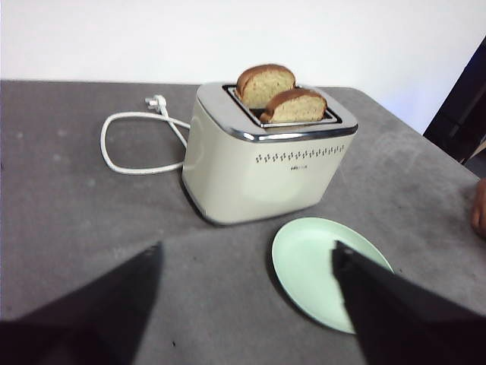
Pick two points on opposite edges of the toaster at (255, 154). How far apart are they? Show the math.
Physical span ≈ 24.8 cm
Edges: (186, 152), (341, 158)
Apparent span = √((341 - 186)² + (158 - 152)²) = 155 px
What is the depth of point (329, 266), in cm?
53.3
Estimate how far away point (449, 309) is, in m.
0.083
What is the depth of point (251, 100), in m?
0.513
